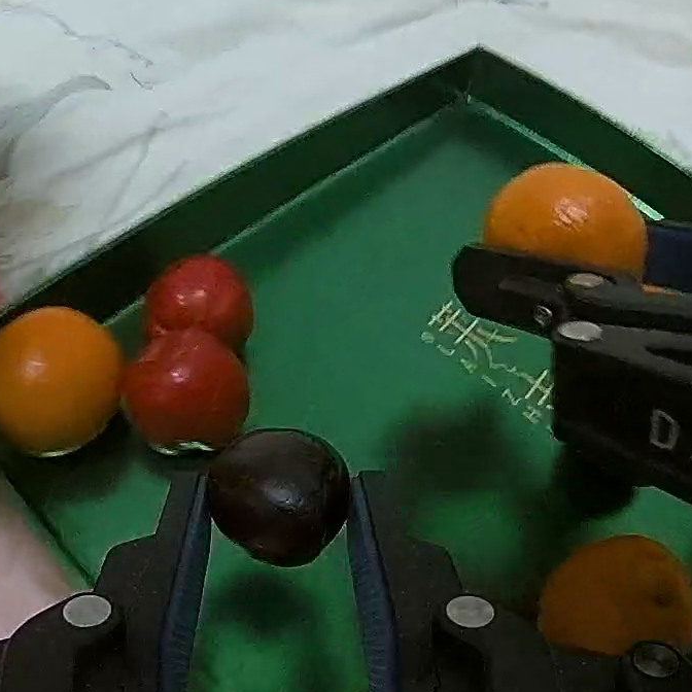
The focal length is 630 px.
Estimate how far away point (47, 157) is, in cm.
24.6
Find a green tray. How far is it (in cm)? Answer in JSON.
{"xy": [347, 226], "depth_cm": 23.9}
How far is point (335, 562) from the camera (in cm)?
15.9
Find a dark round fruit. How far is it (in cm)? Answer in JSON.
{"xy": [278, 490], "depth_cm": 10.8}
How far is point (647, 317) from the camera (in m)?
0.10
